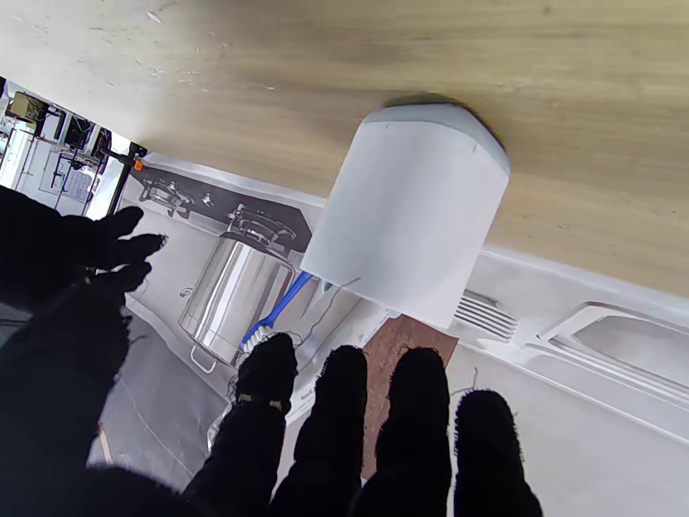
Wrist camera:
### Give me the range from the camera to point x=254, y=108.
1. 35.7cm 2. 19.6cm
1.

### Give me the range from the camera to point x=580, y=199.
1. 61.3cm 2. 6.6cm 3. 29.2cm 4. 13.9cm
3.

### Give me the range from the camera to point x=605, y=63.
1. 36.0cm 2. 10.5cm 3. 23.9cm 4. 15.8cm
4.

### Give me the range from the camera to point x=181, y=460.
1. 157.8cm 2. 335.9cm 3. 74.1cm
3.

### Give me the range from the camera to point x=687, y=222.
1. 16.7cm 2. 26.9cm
2.

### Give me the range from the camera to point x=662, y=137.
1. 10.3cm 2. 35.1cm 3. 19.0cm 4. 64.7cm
3.

